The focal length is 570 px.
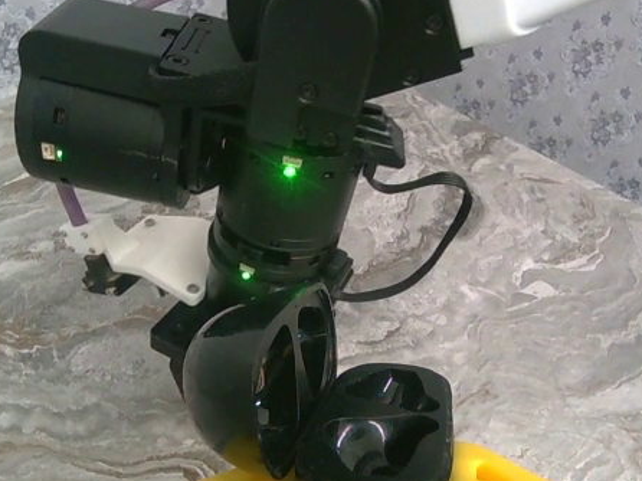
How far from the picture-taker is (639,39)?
619 millimetres

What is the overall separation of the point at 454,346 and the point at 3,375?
301mm

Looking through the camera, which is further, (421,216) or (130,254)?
(421,216)

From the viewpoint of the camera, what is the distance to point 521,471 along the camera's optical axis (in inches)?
2.88

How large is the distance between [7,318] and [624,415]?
0.43m

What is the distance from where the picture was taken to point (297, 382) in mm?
79

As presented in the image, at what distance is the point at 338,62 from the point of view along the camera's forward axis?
0.17m

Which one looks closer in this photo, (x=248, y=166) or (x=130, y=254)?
(x=248, y=166)

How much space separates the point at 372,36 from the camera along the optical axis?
162mm

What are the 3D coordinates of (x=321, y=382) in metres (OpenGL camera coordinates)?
(0.000, -0.022, -0.089)

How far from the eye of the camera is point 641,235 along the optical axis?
1.874 feet

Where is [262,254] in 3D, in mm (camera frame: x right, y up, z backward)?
(-24, -6, -241)

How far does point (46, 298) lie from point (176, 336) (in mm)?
183

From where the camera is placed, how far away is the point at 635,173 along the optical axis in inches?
26.77

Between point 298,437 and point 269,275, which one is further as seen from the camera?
point 269,275

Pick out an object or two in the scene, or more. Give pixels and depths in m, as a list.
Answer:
- black charging case [374, 429]: 0.077 m

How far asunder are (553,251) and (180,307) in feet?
1.26

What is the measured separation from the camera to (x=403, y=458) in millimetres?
76
